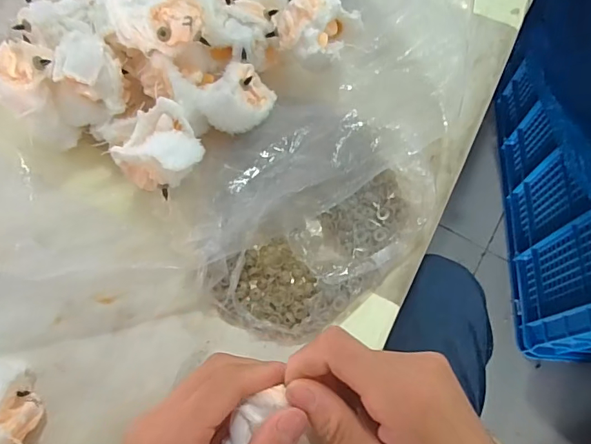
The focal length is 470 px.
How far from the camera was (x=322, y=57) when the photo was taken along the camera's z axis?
13.13 inches

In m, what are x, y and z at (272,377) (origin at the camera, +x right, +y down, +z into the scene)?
(-0.012, 0.083, 0.248)

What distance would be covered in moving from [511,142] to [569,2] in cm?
32.4

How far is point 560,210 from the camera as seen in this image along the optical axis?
2.969 feet

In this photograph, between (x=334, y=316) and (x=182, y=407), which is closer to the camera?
(x=182, y=407)

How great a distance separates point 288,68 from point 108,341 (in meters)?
0.25

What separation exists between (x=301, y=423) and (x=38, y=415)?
171 mm

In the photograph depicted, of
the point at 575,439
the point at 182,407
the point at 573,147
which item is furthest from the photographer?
the point at 575,439

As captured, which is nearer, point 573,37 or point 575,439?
point 573,37

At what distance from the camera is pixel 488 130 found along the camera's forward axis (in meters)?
1.19

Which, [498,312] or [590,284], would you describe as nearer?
[590,284]

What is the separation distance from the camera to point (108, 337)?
0.31m

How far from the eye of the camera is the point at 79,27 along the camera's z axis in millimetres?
339

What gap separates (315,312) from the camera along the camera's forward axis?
31.5cm

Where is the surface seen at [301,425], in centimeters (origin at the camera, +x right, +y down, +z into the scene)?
(0.3, 10.2, 23.4)

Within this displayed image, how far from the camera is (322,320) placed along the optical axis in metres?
0.31

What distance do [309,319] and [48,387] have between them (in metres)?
0.17

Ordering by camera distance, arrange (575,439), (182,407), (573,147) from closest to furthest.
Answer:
1. (182,407)
2. (573,147)
3. (575,439)

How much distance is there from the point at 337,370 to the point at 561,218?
84.0 cm

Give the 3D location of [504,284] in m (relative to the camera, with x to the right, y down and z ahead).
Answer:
(0.464, 0.138, 1.038)

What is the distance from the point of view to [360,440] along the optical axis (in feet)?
0.74

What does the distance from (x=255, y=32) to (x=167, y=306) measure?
0.681 ft

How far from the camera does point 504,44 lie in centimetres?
41.2
